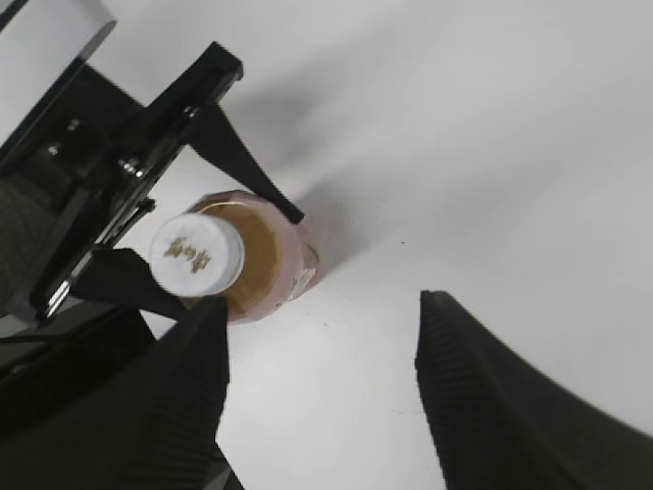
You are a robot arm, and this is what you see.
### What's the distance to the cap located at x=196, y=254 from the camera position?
~17.8 cm

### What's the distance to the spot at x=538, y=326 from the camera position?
~37.5 cm

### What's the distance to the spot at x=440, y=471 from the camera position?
~37.6 cm

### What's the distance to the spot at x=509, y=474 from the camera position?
~6.9 cm

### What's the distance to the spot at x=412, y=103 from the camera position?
~39.3 cm

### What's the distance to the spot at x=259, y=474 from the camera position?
~38.8 cm

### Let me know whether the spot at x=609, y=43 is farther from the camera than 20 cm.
Yes

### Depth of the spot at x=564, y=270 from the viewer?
~37.6 cm

